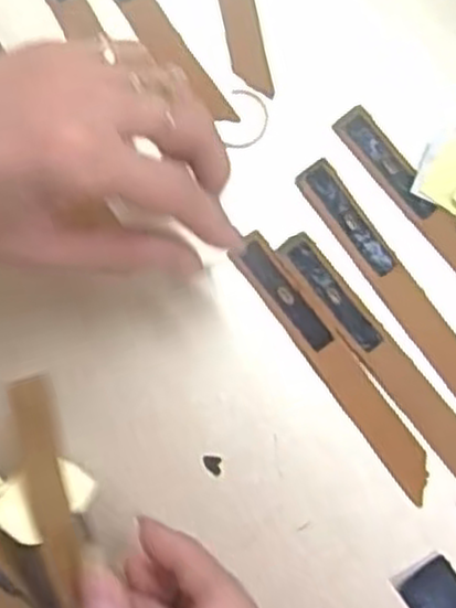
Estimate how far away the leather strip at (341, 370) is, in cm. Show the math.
Opposite edges: (245, 240), (426, 486)
Real size: about 12.8 cm
Size in pixels = sqrt((426 - 245)^2 + (486 - 240)^2) = 305 px
Focal length: about 850 px
Distance from the camera = focal length * real size / size in pixels = 850 * 12.8 / 305 = 35.7 cm
